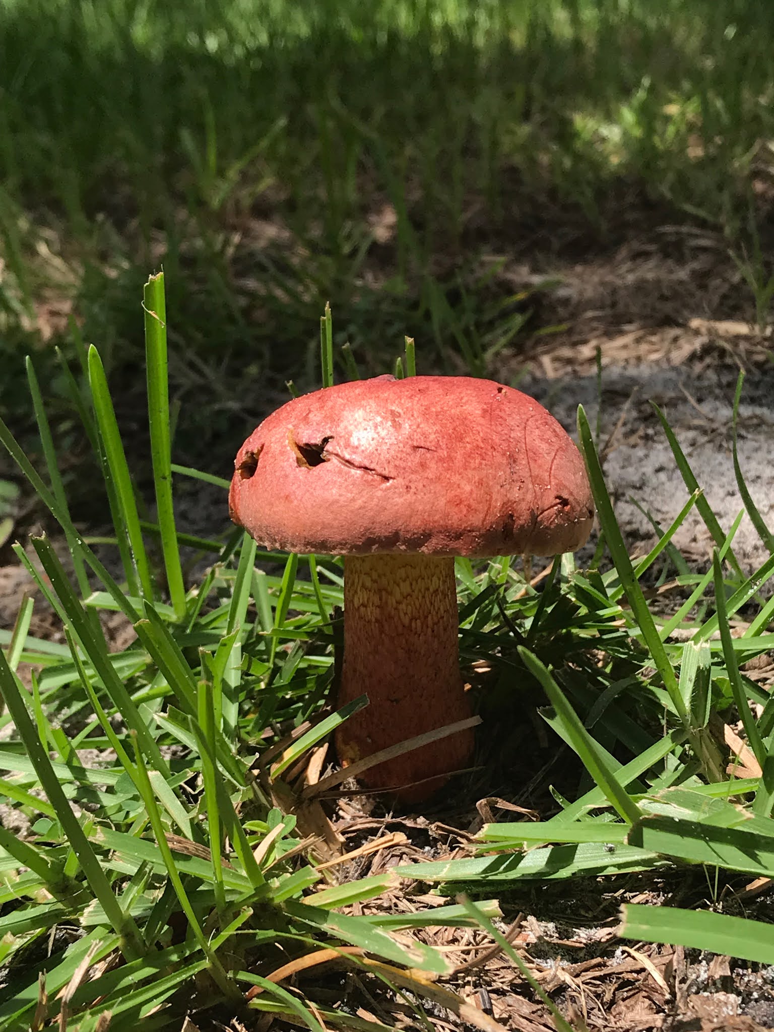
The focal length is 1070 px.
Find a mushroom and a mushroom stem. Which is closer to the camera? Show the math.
Mushroom: pixel (409, 534), depth ~ 20.7 cm
Mushroom stem: pixel (402, 669), depth ~ 24.5 cm
Comparison: 20.7 < 24.5
Closer: mushroom
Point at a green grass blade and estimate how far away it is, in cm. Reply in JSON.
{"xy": [161, 434], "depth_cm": 25.6}
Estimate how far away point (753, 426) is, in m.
0.34
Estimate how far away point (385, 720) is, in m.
0.25
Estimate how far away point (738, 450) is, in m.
0.33
